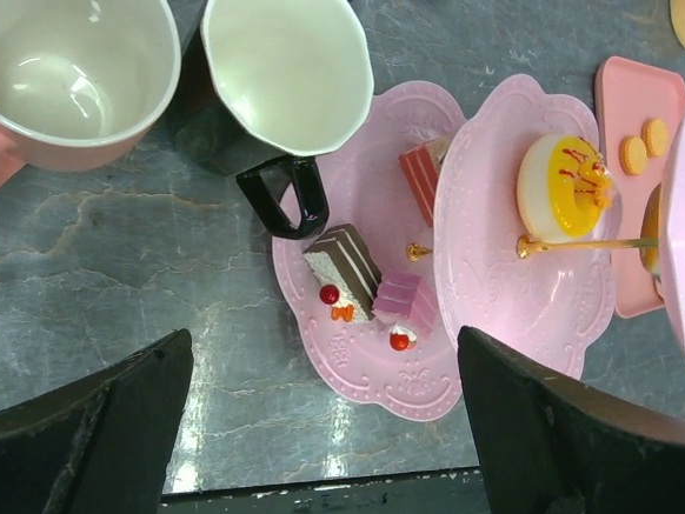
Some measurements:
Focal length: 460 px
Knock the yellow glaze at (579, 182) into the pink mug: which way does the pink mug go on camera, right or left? left
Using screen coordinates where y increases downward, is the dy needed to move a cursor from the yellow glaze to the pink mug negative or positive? negative
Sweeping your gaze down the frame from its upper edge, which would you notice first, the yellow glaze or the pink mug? the pink mug
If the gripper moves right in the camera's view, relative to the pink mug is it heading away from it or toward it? away from it
